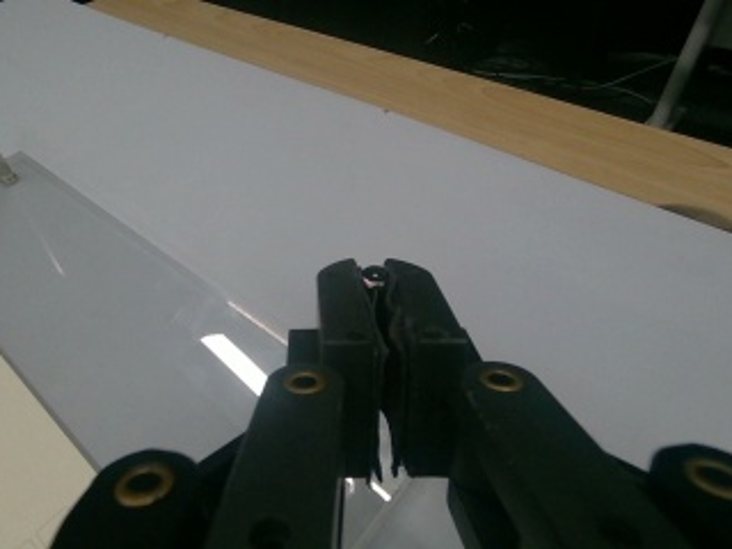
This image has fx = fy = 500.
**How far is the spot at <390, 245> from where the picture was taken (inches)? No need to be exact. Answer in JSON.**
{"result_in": 8}

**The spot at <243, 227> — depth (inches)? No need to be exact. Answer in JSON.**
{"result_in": 8}

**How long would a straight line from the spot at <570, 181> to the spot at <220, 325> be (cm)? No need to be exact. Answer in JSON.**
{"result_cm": 16}

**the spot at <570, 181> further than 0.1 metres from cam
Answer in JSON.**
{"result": true}

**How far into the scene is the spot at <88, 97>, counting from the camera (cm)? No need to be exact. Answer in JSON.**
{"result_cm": 29}

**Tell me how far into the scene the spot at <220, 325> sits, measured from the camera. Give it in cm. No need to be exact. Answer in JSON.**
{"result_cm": 17}

